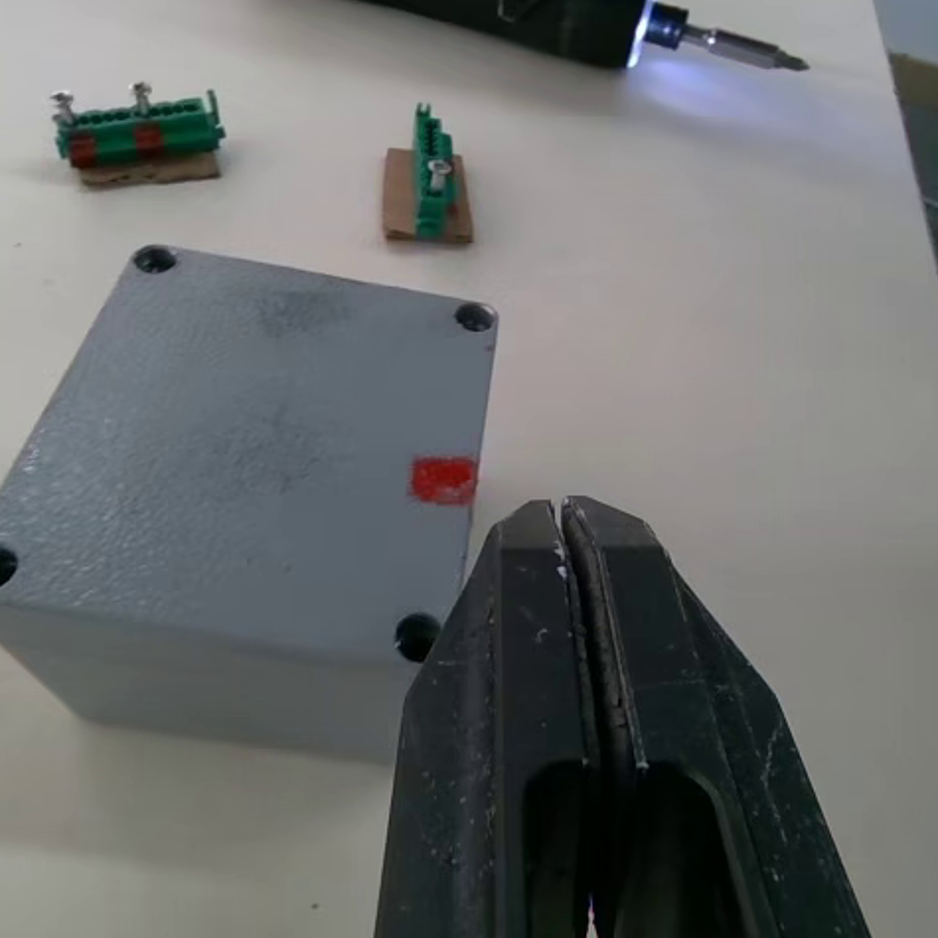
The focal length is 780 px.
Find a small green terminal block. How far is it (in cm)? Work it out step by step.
Position in the image: (433, 143)
Edges: (434, 117), (434, 237)
Span in pixels = 237 − 117 = 120 px
Physical span ≈ 3.9 cm
Distance from the camera = focal length × physical span / span in pixels = 780 × 3.9 / 120 = 25.4 cm
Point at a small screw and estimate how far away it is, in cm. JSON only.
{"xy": [60, 97], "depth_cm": 22.3}
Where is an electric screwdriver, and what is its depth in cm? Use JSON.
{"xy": [599, 28], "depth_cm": 30.4}
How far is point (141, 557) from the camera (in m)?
0.110
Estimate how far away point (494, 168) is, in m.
0.276
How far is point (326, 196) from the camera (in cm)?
25.5
